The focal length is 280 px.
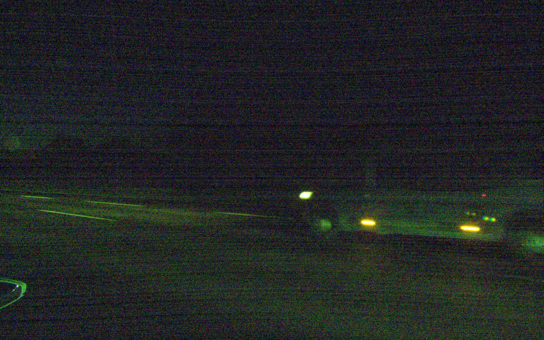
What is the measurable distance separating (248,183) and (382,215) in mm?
16366

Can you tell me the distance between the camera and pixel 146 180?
29.6 metres

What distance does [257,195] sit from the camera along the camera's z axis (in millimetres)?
17674

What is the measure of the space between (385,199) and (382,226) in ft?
1.89

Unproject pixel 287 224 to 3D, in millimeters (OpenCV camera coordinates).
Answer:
(500, 1605, 9468)

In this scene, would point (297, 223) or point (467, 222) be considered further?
point (297, 223)

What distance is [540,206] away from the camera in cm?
486

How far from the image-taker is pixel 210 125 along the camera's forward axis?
22.0m

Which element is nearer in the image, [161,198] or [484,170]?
[484,170]

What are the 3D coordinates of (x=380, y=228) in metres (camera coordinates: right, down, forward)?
(2.44, 1.16, 6.29)

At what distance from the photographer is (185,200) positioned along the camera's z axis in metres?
19.7

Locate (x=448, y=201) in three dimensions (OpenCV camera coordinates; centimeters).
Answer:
(356, 51, 562)

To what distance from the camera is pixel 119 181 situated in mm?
32673

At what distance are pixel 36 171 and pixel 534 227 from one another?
2347 inches

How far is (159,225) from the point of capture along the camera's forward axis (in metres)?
9.12

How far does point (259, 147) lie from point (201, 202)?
6.08 meters

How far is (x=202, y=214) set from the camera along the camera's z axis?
1175 centimetres

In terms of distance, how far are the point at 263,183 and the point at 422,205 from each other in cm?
1546

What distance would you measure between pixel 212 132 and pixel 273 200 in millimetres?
10088

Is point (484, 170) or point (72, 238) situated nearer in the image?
point (484, 170)

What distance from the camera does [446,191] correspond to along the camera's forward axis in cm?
561

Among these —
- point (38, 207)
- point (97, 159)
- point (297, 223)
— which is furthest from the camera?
point (97, 159)

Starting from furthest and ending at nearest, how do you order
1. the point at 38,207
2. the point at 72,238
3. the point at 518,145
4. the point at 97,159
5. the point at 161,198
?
1. the point at 97,159
2. the point at 161,198
3. the point at 38,207
4. the point at 72,238
5. the point at 518,145
